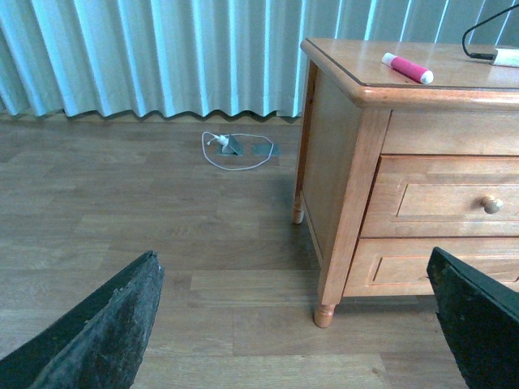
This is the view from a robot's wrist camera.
Input: For someone facing the lens head-on, which arm, left or right, could reach the top drawer at 458,133 without crossing their body?
A: left
B: right
Output: A
Input: If a crop mistakenly cut the top drawer at 458,133 out of the photo, which half was kept, right or left?
A: right
B: left
Output: B
